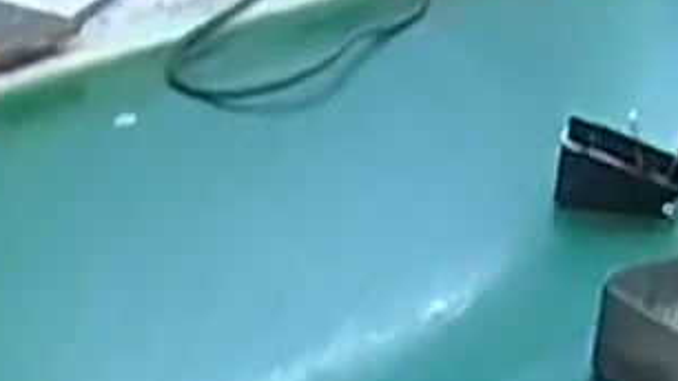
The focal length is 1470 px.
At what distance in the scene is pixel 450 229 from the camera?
3.099ft

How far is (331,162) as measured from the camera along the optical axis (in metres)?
0.955

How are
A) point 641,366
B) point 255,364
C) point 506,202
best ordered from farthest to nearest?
point 255,364, point 506,202, point 641,366

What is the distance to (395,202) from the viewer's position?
0.955 meters

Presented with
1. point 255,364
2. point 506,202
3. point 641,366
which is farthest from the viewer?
point 255,364

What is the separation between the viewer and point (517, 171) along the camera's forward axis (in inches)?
36.82

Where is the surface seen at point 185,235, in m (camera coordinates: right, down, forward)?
(-0.106, 0.031, 1.004)

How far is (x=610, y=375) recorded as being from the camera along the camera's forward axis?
61.5 centimetres

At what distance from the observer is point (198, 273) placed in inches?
39.96

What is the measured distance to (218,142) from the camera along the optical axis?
0.965 m

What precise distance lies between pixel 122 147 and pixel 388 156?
0.581 feet

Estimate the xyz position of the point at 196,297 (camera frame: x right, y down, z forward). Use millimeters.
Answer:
(-100, 75, 1021)

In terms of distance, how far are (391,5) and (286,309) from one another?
0.799 ft

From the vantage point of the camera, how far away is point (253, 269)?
1.009 meters

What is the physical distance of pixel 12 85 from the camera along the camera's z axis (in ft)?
3.048

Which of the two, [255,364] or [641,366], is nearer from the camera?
[641,366]

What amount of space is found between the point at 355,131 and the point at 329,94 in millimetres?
31

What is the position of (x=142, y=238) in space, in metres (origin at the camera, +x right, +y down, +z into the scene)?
(-0.135, 0.033, 1.006)

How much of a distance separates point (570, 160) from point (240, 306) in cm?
32.3

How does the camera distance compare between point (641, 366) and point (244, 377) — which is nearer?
point (641, 366)

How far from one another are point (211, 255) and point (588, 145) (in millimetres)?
324

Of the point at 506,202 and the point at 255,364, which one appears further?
the point at 255,364
